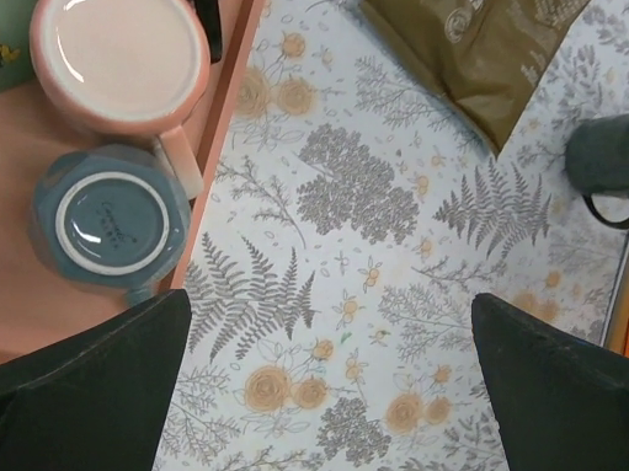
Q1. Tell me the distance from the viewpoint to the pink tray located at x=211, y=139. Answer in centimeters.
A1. 32.8 cm

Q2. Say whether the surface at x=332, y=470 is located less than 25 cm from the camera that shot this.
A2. no

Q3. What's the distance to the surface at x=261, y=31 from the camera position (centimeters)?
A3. 36.8 cm

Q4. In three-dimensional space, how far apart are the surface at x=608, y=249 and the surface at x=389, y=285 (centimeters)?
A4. 31.0 cm

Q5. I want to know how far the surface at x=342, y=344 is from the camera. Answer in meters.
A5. 0.426 m

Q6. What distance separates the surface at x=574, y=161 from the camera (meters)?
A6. 0.505 m

